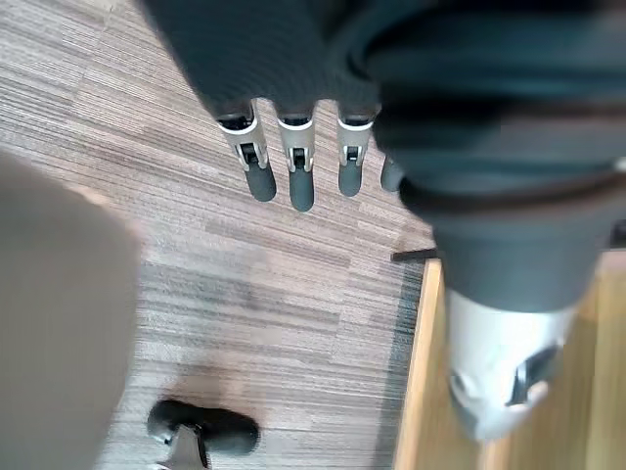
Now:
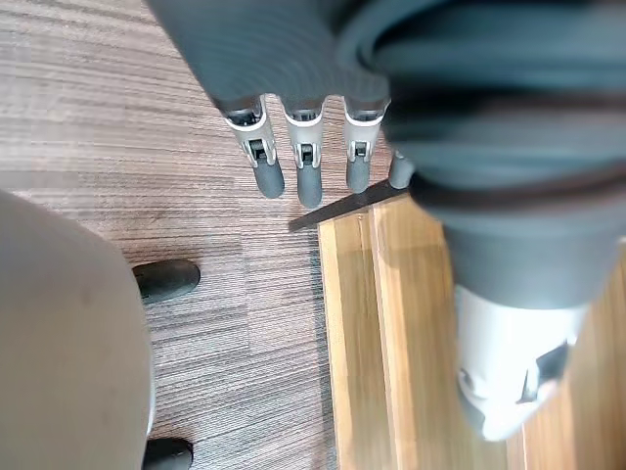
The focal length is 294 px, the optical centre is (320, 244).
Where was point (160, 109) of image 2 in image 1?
[324, 136]
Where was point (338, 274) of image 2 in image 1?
[433, 314]
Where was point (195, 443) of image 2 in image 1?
[261, 428]
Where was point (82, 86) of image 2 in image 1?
hidden
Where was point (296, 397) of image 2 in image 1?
[355, 420]
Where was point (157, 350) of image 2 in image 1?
[261, 329]
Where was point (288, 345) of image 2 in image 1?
[361, 366]
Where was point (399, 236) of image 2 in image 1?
hidden
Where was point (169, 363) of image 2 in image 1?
[266, 345]
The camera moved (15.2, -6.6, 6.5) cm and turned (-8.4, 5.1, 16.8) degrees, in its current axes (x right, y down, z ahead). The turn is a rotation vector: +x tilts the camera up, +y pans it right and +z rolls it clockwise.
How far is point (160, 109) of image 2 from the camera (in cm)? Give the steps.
In image 1: (324, 136)
Lens distortion: small
With the camera's turn undone = (324, 136) rotated by (8.4, -5.1, -16.8) degrees = (257, 91)
Shift in x = 257 - 160 = 97 px
Pixels from centre = 257 - 320 = -63 px
Depth = (focal length * move right - pixels from centre * move ahead) / shift = (294 * 15.2 - (-63) * 6.5) / 97 = (4468.8 - (-409.5)) / 97 = 4878.3 / 97 = 50.3 cm
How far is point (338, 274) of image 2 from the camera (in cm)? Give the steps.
In image 1: (433, 314)
Lens distortion: small
With the camera's turn undone = (433, 314) rotated by (8.4, -5.1, -16.8) degrees = (411, 239)
Shift in x = 411 - 338 = 73 px
Pixels from centre = 411 - 320 = 91 px
Depth = (focal length * move right - pixels from centre * move ahead) / shift = (294 * 15.2 - 91 * 6.5) / 73 = (4468.8 - 591.5) / 73 = 3877.3 / 73 = 53.1 cm
